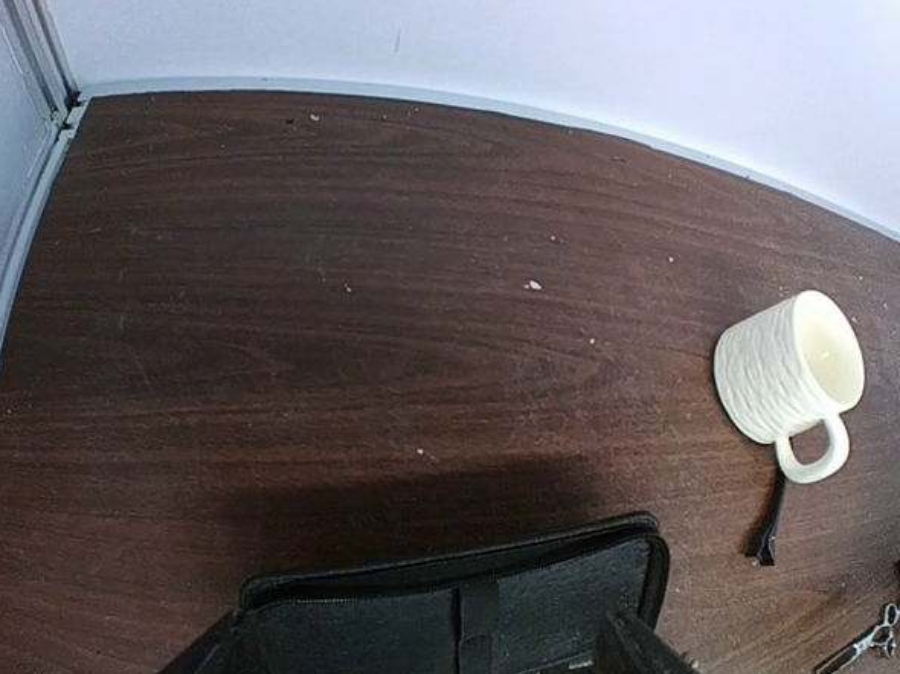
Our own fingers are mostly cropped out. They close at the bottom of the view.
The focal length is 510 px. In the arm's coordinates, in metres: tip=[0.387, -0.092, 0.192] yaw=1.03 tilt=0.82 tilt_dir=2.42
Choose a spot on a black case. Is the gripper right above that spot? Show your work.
Black case: at (464, 638)
Spot straight below the gripper: (372, 604)
Offset right in the image ≈ 0.046 m
Offset up in the image ≈ -0.018 m
Image right, in the arm's axes = (cos(yaw), sin(yaw)) = (cos(1.03), sin(1.03)) = (0.515, 0.857)
Image up, in the arm's axes = (-sin(yaw), cos(yaw)) = (-0.857, 0.515)
Move = offset right * image right + offset up * image up = 0.046 * (0.515, 0.857) + (-0.018) * (-0.857, 0.515) = (0.039, 0.030) m
Target = tip + move = (0.387, -0.092) + (0.039, 0.030) = (0.426, -0.062) m
Distance to move = sqrt(0.039^2 + 0.030^2) = 0.049 m
Lined up (within 0.02 m)? 0.049 >= 0.02, so no
